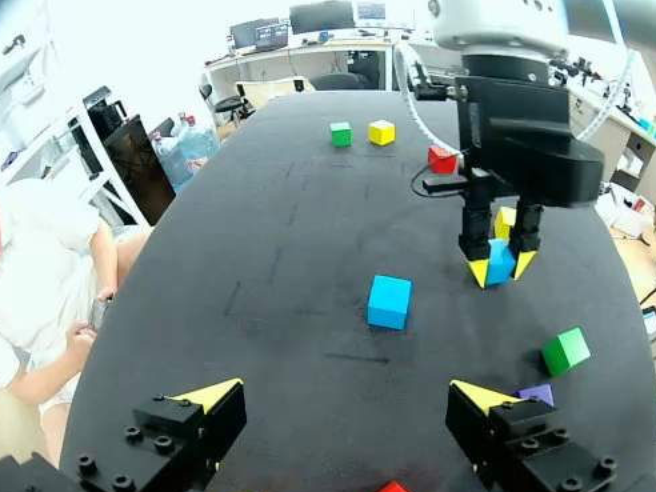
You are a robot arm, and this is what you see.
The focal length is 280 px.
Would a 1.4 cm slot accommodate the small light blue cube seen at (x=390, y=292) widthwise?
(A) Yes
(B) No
B
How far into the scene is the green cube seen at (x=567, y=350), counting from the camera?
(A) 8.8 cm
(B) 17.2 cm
B
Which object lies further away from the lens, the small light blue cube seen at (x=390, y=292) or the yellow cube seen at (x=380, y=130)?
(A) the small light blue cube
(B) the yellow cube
B
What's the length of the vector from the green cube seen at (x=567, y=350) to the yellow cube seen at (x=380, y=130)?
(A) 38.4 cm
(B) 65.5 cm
A
